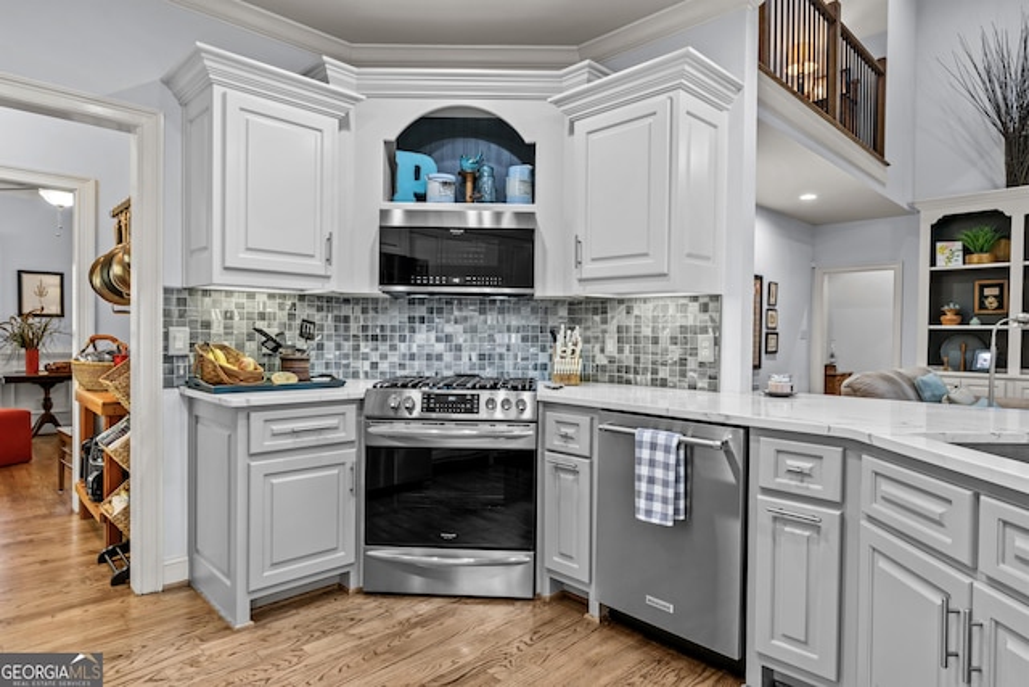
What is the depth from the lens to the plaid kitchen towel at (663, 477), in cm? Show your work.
Opposite edges: (660, 429), (660, 525)
Real size across the line of sight: about 34.2 cm
Apparent size = 525 - 429 = 96 px
Focal length: about 640 px
Depth = focal length * real size / apparent size = 640 * 34.2 / 96 = 228.0 cm
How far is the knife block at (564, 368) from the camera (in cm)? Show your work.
Opposite edges: (551, 370), (581, 370)
Real size across the line of sight: about 15.1 cm
Apparent size = 581 - 551 = 30 px
Depth = focal length * real size / apparent size = 640 * 15.1 / 30 = 322.1 cm
